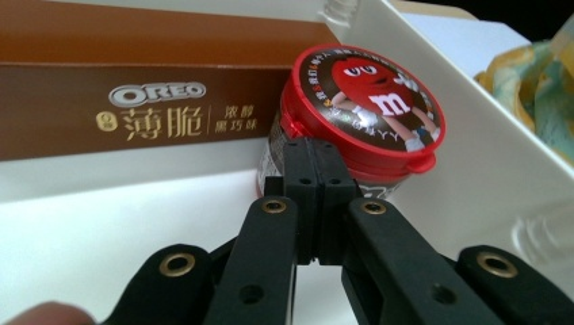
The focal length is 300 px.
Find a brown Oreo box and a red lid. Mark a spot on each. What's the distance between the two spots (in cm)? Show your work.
Brown Oreo box: at (125, 77), depth ≈ 12.3 cm
Red lid: at (358, 103), depth ≈ 10.6 cm
Difference in the image plane ≈ 9.5 cm
Depth difference = 12.3 - 10.6 = 1.7 cm
Distance = √(difference in the image plane² + depth difference²) = √(9.5² + 1.7²) = 9.7 cm
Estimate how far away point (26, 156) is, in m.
0.136
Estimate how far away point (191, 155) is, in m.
0.165
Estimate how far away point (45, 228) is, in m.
0.124
